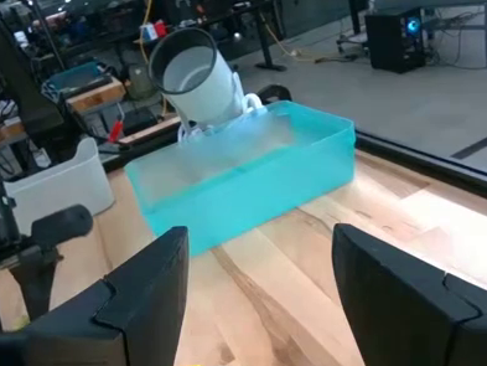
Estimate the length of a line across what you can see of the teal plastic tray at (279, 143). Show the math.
True size: about 24.0 cm
Edge pixels: (144, 215), (354, 129)
Apparent size = sqrt((354 - 144)^2 + (215 - 129)^2) = 227 px
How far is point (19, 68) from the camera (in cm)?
61.4
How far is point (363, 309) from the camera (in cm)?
9.5
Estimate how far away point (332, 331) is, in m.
0.29
